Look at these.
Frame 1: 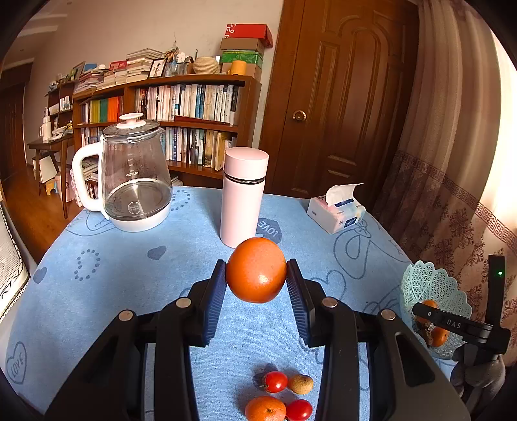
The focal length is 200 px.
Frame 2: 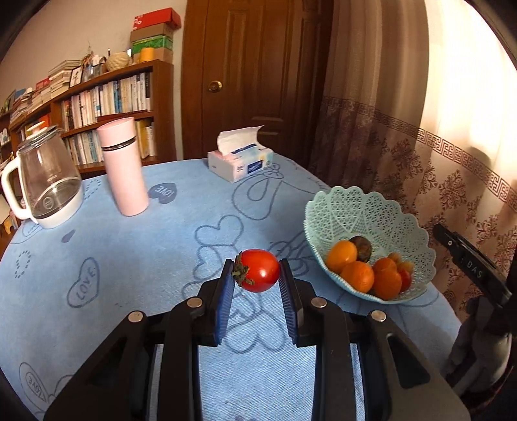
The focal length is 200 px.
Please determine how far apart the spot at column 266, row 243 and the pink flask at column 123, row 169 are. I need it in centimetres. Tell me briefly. Just about 24.6 centimetres.
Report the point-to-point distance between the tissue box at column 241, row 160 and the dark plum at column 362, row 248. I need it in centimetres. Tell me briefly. Around 28.1 centimetres, point to point.
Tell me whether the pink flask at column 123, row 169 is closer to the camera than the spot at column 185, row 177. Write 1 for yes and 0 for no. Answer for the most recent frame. 1
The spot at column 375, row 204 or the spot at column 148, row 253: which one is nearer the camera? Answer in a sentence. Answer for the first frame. The spot at column 148, row 253 is nearer the lens.
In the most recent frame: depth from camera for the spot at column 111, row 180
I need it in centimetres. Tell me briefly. 25.8 centimetres.
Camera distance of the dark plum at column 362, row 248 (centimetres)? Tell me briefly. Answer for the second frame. Depth: 24.1 centimetres.
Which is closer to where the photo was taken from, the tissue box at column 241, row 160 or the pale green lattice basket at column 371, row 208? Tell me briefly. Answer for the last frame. the pale green lattice basket
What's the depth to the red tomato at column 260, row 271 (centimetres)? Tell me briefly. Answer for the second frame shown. Approximately 10.7 centimetres.
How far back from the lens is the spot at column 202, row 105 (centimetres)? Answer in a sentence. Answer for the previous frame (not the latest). The depth is 92.4 centimetres.
